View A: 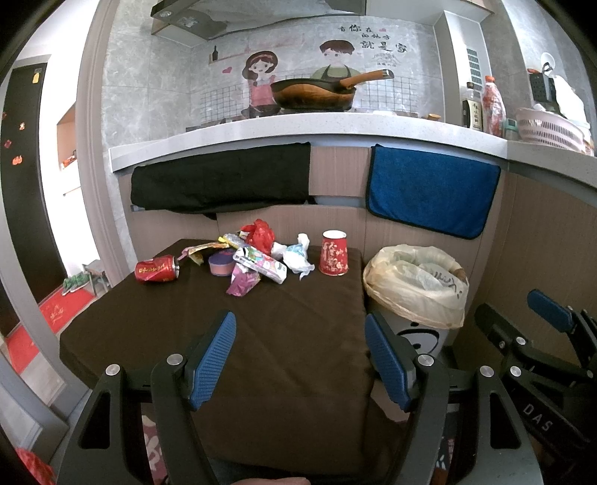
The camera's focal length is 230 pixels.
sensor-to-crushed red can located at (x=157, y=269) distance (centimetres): 45
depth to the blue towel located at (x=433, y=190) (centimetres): 49
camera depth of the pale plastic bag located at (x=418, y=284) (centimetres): 38
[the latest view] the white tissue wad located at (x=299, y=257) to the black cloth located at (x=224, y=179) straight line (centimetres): 30
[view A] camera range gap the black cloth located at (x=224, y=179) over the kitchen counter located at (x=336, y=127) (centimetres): 11
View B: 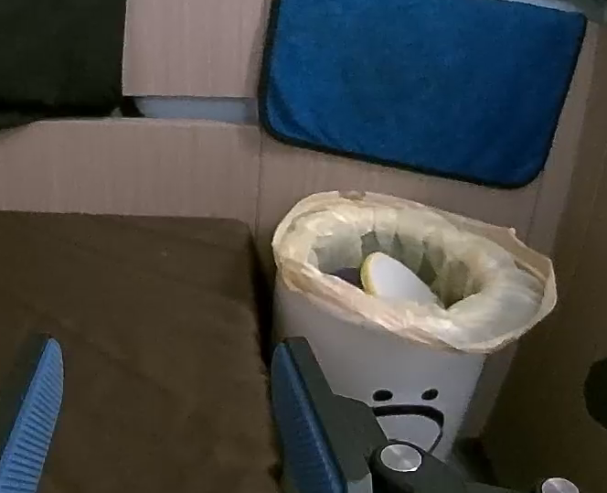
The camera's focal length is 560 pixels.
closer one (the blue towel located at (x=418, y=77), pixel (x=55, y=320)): pixel (x=55, y=320)
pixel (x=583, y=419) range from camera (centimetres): 62
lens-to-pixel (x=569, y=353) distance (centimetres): 68
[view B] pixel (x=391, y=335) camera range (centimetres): 45
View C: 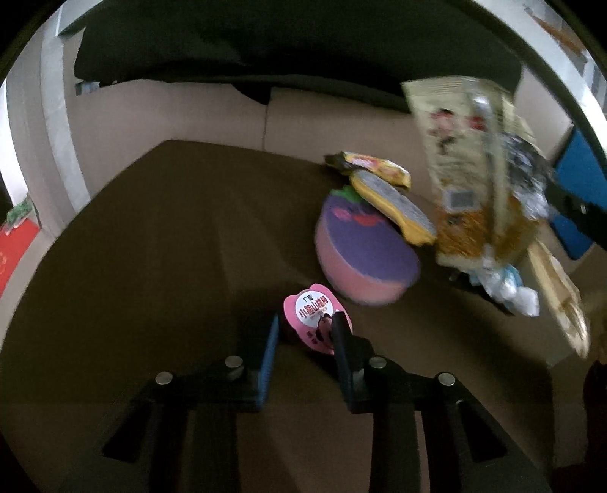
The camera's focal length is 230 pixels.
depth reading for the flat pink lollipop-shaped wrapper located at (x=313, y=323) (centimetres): 12
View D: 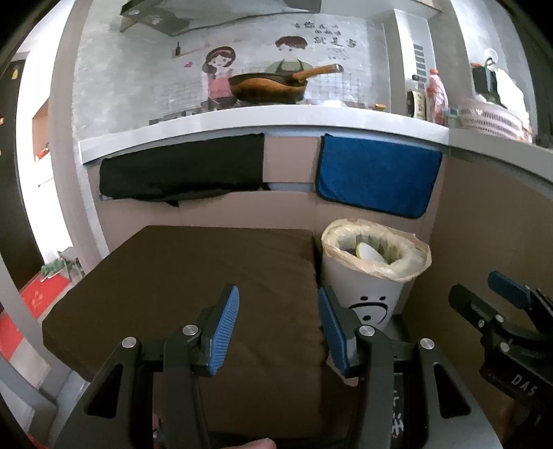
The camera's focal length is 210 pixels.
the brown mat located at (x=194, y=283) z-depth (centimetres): 40
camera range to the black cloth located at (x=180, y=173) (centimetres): 57
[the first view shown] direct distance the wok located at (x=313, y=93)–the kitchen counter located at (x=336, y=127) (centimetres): 25
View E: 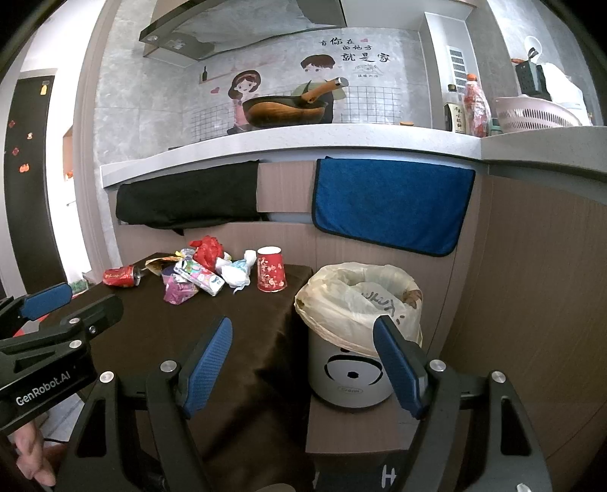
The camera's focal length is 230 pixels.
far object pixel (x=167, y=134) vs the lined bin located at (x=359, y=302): pixel (x=167, y=134)
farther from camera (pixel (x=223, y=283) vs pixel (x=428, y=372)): pixel (x=223, y=283)
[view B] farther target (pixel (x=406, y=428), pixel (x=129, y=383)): pixel (x=406, y=428)
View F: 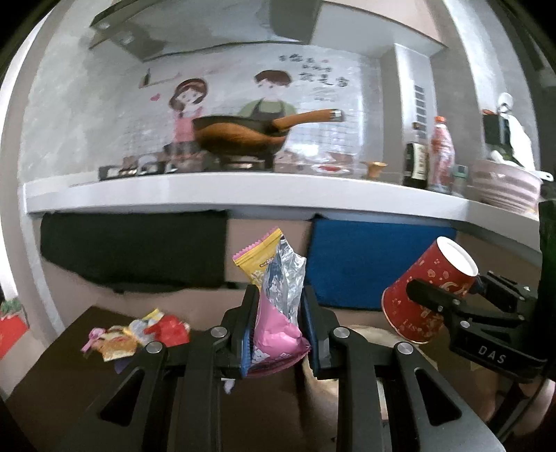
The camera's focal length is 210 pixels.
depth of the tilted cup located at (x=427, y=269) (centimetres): 14
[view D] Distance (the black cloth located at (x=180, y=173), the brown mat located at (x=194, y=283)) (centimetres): 35
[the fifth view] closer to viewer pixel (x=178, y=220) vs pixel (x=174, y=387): pixel (x=174, y=387)
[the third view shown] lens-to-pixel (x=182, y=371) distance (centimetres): 10
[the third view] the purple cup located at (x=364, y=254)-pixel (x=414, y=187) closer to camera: purple cup located at (x=364, y=254)
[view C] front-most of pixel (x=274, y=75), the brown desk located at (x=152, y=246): brown desk located at (x=152, y=246)
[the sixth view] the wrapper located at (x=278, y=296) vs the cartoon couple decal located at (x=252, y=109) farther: cartoon couple decal
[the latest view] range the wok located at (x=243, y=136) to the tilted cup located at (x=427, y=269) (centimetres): 49
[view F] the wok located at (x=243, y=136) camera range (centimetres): 49
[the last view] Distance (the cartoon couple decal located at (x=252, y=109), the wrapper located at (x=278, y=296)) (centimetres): 93
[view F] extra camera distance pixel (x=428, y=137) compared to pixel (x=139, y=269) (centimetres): 22
